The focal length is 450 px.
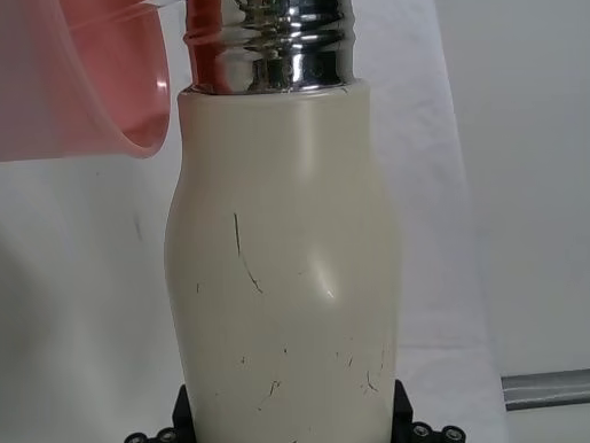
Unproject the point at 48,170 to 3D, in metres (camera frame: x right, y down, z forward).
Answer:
(-0.117, -0.024, 0.211)

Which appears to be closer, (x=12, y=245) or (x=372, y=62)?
(x=12, y=245)

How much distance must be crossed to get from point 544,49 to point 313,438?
0.713 meters

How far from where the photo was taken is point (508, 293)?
25.52 inches

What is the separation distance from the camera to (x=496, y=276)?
0.651 meters

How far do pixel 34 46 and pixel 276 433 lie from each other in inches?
4.49

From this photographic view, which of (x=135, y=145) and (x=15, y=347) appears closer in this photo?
(x=135, y=145)

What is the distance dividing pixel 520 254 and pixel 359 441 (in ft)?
1.955

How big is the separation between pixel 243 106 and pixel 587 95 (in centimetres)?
71.9

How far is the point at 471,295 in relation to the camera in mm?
496

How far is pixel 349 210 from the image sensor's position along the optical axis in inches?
4.53

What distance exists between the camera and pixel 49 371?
0.189 meters

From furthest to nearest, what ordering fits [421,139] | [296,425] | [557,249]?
[557,249] > [421,139] > [296,425]

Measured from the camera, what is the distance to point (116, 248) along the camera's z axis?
0.876 ft

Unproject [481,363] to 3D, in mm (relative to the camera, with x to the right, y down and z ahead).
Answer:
(201, 153, 485)

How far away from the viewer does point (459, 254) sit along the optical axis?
504 mm

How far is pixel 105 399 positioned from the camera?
23.0 centimetres

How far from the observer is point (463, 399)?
48.1 cm

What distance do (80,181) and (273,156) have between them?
0.171m

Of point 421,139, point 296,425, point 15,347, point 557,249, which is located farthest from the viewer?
point 557,249

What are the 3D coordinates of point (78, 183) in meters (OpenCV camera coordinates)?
(-0.114, -0.020, 0.235)

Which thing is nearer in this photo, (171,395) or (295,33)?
(295,33)

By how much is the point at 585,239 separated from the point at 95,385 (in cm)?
67.0
